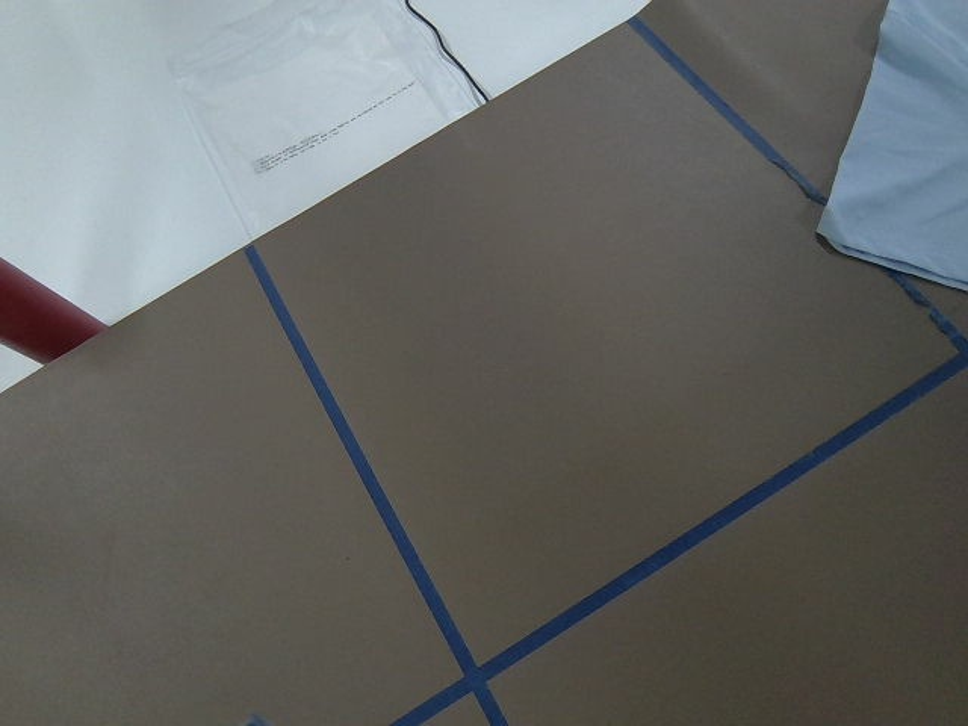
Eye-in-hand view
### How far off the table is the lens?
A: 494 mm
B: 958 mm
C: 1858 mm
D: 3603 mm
A

